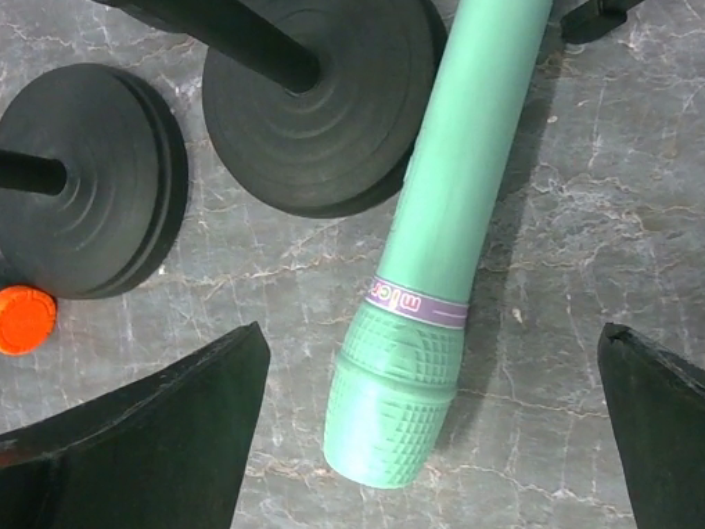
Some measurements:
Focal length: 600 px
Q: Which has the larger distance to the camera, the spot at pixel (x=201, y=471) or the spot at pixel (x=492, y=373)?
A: The spot at pixel (x=492, y=373).
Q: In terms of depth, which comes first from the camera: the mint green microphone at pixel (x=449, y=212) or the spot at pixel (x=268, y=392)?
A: The mint green microphone at pixel (x=449, y=212).
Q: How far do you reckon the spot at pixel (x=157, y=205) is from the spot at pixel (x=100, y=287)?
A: 1.9 in.
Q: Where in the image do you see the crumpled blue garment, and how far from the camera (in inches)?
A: There isn't a crumpled blue garment in this view.
